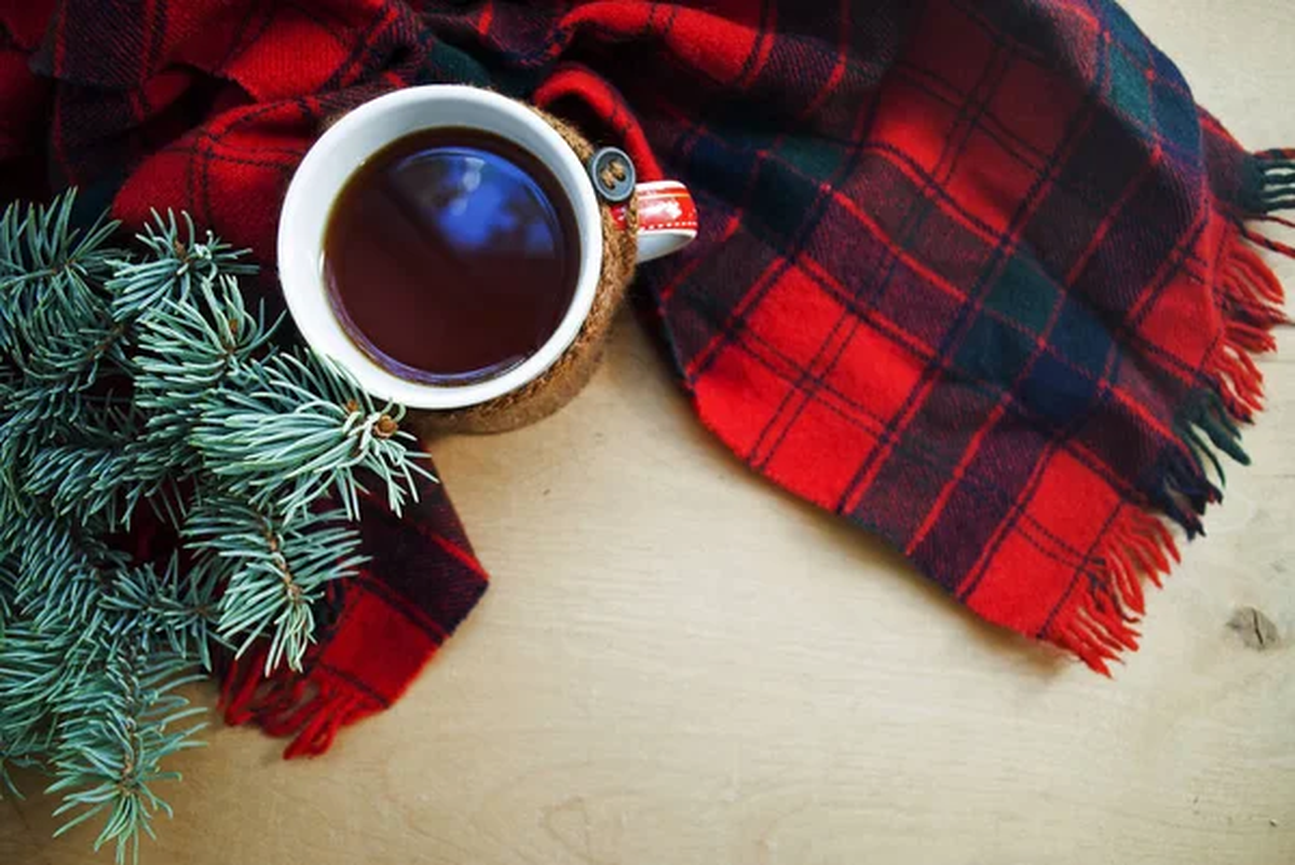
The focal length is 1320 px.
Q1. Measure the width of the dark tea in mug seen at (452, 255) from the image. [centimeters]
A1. ~7.2cm.

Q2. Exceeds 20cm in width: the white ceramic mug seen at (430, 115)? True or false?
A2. False.

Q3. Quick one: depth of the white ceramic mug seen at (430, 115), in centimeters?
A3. ~36.5cm.

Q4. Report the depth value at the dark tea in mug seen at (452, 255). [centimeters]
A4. ~37.9cm.

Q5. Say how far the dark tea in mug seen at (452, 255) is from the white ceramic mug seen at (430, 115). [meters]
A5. ~0.040m.

